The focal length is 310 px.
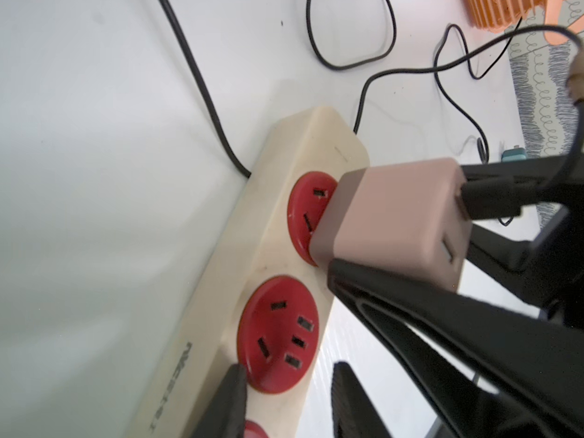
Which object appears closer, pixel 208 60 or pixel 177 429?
pixel 177 429

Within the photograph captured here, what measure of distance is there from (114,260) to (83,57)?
0.203 feet

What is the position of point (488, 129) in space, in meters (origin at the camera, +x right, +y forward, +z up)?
(0.252, 0.399, 0.107)

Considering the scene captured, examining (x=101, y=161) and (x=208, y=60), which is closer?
(x=101, y=161)

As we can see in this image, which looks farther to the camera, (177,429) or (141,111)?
(141,111)

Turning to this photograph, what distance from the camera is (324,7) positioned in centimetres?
18.7

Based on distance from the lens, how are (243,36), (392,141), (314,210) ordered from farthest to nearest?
(392,141) > (243,36) > (314,210)

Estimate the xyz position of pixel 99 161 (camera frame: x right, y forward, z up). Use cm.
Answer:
(-6.2, 10.1, 1.8)

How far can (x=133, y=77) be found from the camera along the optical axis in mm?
109

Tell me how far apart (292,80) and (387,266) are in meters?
0.107

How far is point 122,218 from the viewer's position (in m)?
0.105

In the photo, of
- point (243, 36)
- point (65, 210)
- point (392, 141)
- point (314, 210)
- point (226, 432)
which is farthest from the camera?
point (392, 141)

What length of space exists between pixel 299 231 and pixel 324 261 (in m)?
0.014

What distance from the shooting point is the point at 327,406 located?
0.534 ft

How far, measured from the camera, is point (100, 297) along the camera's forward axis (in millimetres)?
99

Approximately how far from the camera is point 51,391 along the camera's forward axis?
9.0 cm

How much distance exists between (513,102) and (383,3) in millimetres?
403

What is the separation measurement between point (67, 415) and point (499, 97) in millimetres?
556

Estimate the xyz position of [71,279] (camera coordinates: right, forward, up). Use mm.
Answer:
(-66, 95, -17)

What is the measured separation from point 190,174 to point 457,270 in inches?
3.94

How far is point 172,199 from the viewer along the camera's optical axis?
0.116m

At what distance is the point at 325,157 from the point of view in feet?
0.426

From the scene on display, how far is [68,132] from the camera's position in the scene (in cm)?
9.5
